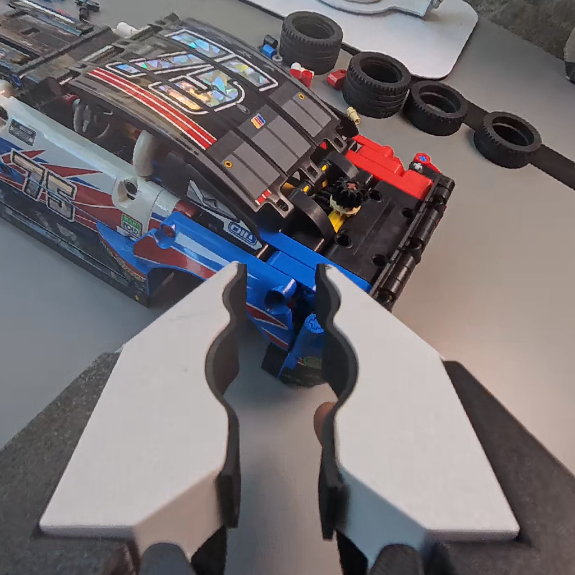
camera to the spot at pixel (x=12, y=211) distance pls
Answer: about 0.206m
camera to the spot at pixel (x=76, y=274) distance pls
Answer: about 0.201m
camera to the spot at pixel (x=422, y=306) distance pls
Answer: about 0.228m
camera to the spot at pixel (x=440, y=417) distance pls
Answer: about 0.079m
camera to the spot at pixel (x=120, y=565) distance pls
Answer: about 0.059m
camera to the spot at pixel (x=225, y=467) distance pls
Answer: about 0.070m
